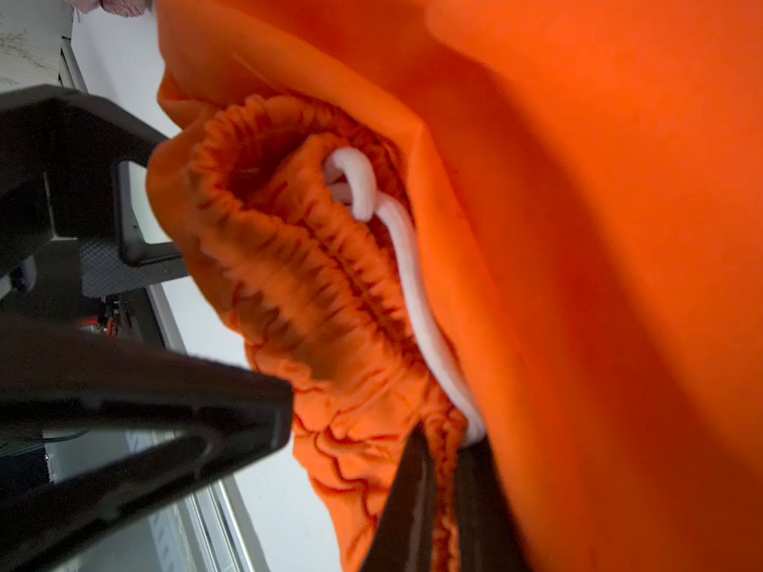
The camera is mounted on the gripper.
### In this wrist-cam shot, is the white drawstring at (x=347, y=163) on the left or the right side of the fingers?
A: right
B: left
B

### In the approach direction, what's the distance between the fingertips and the white drawstring at (x=347, y=163)?
A: 0.8 inches
B: 1.5 inches
A

### In the image, to point at the white drawstring at (x=347, y=163), up or down for the end effector?
A: up
B: down
A

